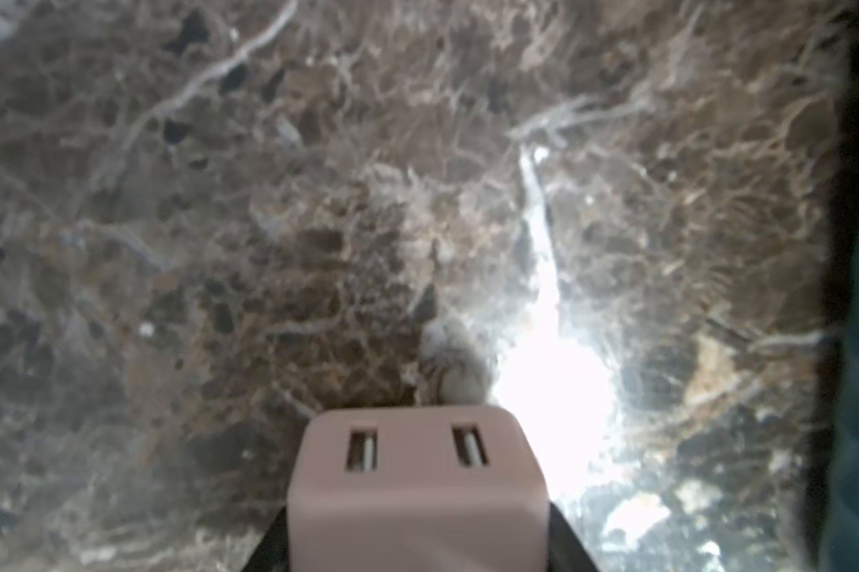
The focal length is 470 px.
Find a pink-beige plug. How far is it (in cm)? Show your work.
Location: (417, 508)
Opposite edges: (289, 546), (547, 546)
Span in pixels = 547 - 289 = 258 px
Real span ≈ 3.8 cm
Distance from the camera = focal length · real span / span in pixels = 470 · 3.8 / 258 = 6.9 cm
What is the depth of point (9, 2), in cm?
6.9
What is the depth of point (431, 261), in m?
0.09
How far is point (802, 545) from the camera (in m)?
0.11
